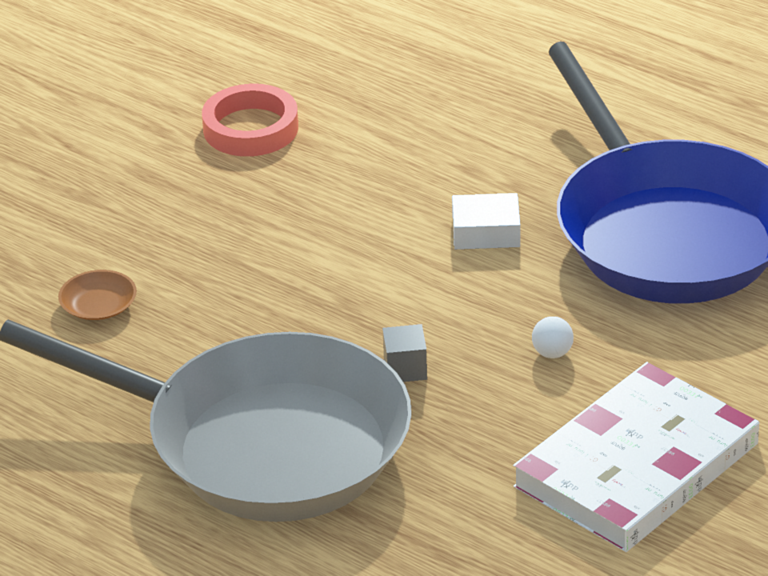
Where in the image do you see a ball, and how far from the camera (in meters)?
[552,337], 2.656 meters

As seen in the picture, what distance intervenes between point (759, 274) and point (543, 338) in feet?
0.807

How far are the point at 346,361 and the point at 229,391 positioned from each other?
11.5 centimetres

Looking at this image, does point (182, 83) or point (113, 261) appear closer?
point (113, 261)

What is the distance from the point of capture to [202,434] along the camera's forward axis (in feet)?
8.550

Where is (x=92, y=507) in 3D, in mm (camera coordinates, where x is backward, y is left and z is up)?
(-2538, 265, -199)

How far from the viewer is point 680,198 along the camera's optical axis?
2.872m

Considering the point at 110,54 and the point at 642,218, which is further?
the point at 110,54

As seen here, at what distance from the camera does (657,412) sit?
2575mm

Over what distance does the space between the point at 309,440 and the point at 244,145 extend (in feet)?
1.542

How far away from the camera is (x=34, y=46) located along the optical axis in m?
3.145

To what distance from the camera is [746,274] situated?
2.714 meters

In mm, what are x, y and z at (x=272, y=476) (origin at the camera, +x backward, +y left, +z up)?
(-2557, 102, -172)

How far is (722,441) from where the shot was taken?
2540mm

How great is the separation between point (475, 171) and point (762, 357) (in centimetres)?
41.4

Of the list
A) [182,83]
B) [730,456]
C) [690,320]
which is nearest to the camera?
[730,456]

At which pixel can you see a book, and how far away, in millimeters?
[636,455], 2529 millimeters

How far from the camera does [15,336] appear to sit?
262.8 centimetres

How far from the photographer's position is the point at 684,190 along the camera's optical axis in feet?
9.458
